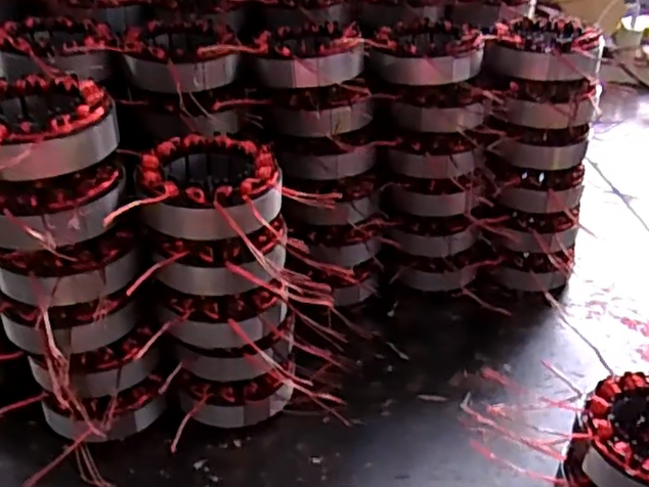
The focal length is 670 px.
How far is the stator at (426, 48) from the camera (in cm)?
52.4
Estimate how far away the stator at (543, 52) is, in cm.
53.0
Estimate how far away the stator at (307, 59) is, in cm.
50.8
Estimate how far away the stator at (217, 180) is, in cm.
41.0
